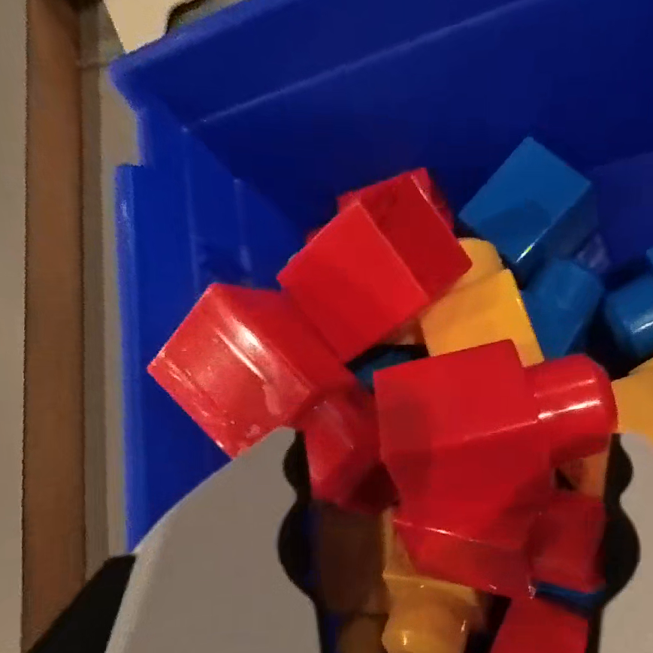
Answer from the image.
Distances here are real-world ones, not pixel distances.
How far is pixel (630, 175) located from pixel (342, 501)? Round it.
about 17 cm
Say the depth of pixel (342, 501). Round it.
about 17 cm
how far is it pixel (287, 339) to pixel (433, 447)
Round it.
about 5 cm
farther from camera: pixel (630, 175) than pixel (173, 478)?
yes
